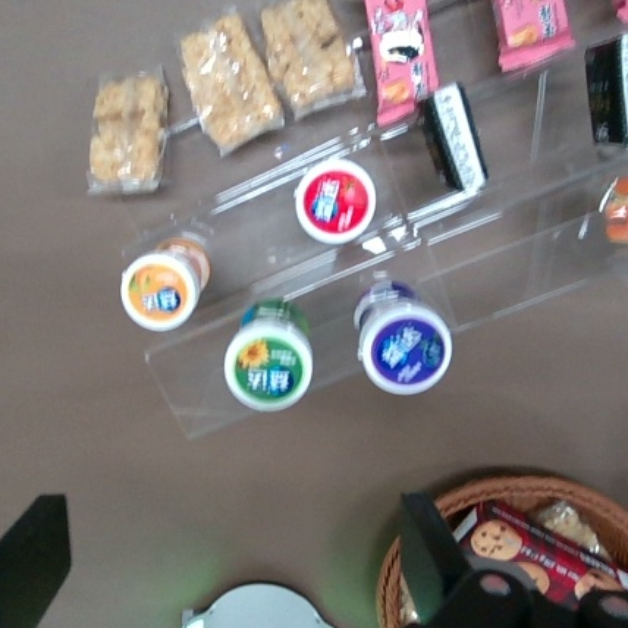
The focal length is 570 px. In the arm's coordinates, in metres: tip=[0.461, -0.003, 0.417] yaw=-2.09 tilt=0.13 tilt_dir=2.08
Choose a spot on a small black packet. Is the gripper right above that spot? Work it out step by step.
Small black packet: pixel (449, 128)
Going straight down, the gripper lands at: (295, 256)
Offset right in the picture ≈ 0.114 m
Offset up in the picture ≈ 0.113 m
Picture right, in the arm's axes = (cos(yaw), sin(yaw)) = (cos(-2.09), sin(-2.09)) = (-0.496, -0.868)
Picture up, in the arm's axes = (-sin(yaw), cos(yaw)) = (0.868, -0.496)
Move = offset right · picture right + offset up · picture up = 0.114 · (-0.496, -0.868) + 0.113 · (0.868, -0.496) = (0.042, -0.155) m
New position = tip + move = (0.461, -0.003) + (0.042, -0.155) = (0.503, -0.158) m
Length of the move = √(0.042² + (-0.155)²) = 0.161 m
Lined up (within 0.02 m)? 0.161 ≥ 0.02, so no
